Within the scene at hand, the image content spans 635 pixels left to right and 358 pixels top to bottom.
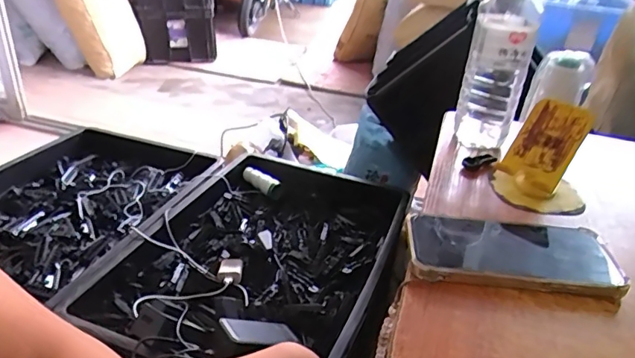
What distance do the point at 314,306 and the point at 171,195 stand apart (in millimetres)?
431

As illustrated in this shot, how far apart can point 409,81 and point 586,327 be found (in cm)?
71.0

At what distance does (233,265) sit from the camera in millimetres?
874

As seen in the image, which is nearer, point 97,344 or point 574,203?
point 97,344

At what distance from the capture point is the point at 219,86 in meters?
2.50

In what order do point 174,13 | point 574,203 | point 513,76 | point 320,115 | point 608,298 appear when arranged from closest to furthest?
point 608,298 → point 574,203 → point 513,76 → point 320,115 → point 174,13

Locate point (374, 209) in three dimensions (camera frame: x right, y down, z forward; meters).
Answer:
(0.122, 0.065, 1.051)

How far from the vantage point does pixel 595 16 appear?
5.809 ft

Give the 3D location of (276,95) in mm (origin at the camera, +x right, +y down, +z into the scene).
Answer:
(-199, -411, 2401)

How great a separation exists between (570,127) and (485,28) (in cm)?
15.3

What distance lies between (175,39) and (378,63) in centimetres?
112.5

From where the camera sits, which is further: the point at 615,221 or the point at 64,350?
the point at 615,221

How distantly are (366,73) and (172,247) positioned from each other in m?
1.91

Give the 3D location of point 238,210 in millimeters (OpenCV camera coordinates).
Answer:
(-168, 68, 1049)

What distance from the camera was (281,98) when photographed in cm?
239.8

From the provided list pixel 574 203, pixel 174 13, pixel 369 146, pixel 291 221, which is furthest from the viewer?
pixel 174 13

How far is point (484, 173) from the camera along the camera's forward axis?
0.55 m

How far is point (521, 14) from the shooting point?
56.8 cm

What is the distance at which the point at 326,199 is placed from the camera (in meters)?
1.09

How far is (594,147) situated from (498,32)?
0.25 metres

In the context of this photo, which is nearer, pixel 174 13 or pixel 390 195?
pixel 390 195

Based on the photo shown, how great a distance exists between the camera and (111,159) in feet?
3.91

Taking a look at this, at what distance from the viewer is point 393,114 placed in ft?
3.48
